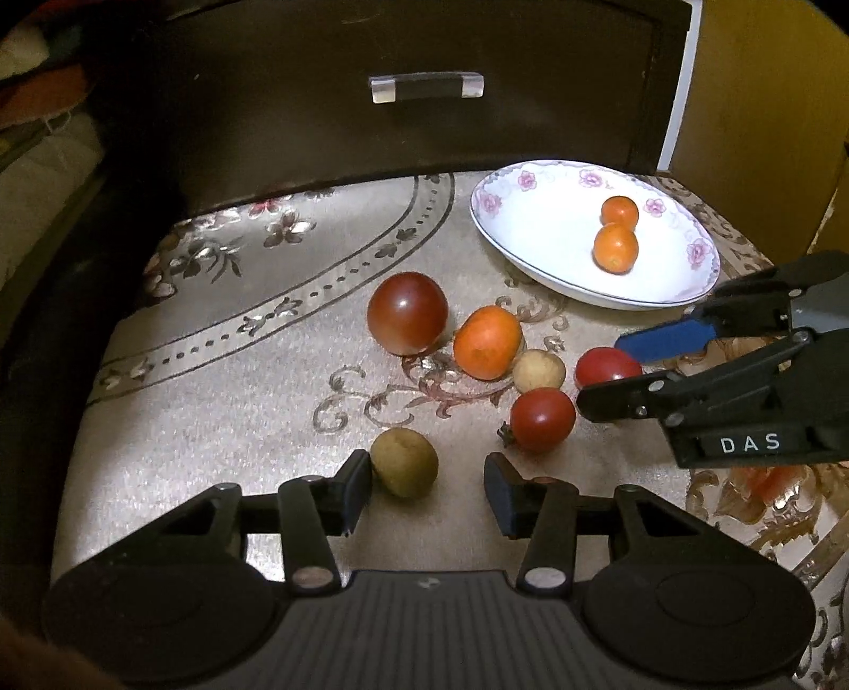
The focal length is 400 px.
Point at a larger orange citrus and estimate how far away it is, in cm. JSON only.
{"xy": [487, 342], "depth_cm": 17.6}
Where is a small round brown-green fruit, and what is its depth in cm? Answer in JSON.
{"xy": [404, 463], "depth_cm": 14.3}
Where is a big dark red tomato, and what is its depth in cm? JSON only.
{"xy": [407, 312], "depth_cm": 18.2}
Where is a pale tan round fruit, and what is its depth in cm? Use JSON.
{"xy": [539, 370], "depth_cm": 17.4}
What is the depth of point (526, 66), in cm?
25.4
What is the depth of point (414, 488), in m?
0.144
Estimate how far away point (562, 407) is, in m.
0.159
